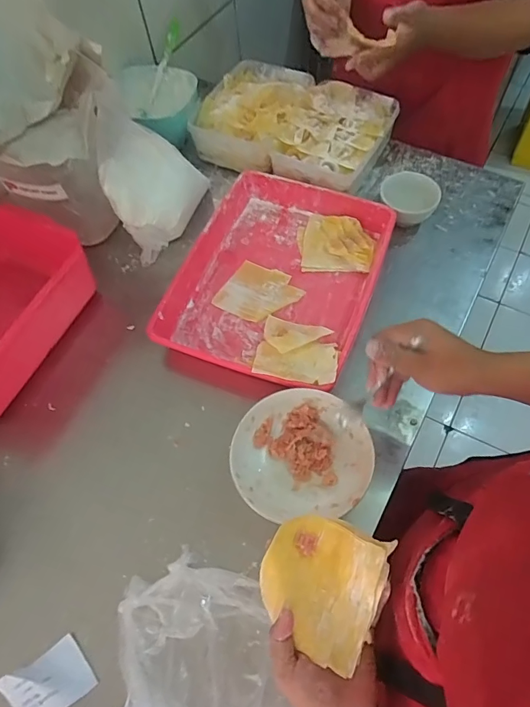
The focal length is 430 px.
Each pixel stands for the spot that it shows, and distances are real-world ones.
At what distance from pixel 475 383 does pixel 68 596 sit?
1.681 feet

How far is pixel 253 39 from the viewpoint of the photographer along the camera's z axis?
1141 millimetres

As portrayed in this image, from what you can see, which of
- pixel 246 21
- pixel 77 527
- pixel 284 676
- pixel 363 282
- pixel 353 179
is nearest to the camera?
pixel 284 676

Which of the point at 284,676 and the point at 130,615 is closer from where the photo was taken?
the point at 284,676

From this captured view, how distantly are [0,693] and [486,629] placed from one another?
19.60 inches

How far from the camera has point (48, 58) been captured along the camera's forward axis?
0.627 meters

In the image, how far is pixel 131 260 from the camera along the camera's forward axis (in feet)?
2.451

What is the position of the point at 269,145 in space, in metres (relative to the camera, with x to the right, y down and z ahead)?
(0.012, -0.347, 0.773)

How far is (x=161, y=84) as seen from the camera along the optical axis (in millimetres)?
869

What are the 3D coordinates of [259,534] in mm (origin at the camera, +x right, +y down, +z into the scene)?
(-6, 226, 510)

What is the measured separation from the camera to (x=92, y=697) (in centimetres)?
42.7

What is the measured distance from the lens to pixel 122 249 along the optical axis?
749 mm

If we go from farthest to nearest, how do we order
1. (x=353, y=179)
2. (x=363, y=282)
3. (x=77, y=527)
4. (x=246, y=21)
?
(x=246, y=21), (x=353, y=179), (x=363, y=282), (x=77, y=527)

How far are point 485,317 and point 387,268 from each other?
113.2 centimetres

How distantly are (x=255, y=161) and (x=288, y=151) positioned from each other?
0.210 ft

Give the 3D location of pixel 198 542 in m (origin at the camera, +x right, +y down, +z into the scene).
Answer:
(-0.079, 0.234, 0.508)

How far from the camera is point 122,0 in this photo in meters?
0.859

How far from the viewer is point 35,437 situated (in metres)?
0.595

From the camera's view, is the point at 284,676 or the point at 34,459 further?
the point at 34,459

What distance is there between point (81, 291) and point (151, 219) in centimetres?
15.9

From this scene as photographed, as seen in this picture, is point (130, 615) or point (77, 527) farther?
point (77, 527)

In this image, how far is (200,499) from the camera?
53.8 centimetres

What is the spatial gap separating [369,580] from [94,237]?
0.703 metres
